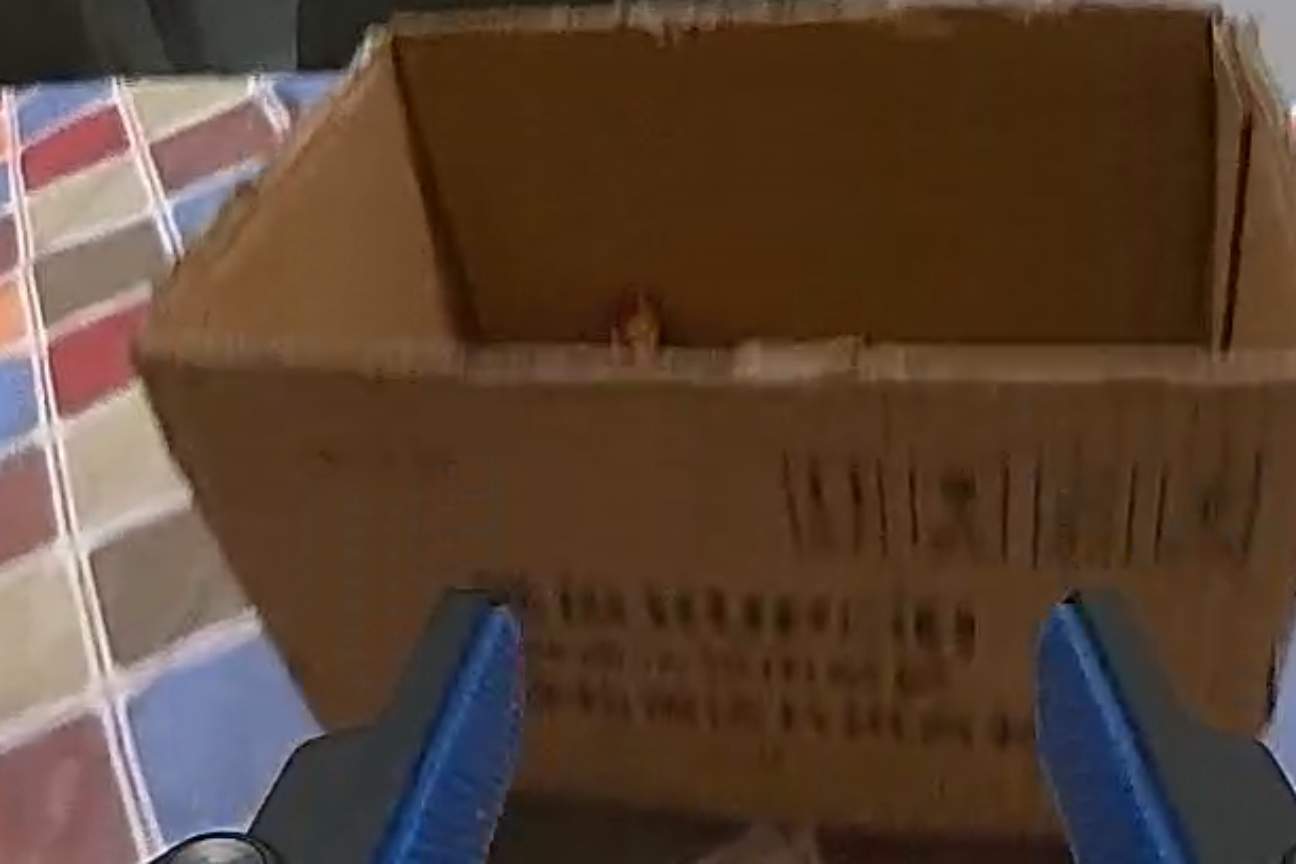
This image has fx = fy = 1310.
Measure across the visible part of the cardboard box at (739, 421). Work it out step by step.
Physical span: about 19.9 cm
Endpoints: (739, 7), (739, 814)
Span in the image = 814 - 7 = 807 px
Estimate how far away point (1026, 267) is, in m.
0.35
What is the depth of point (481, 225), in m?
0.38
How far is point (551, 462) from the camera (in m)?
0.23
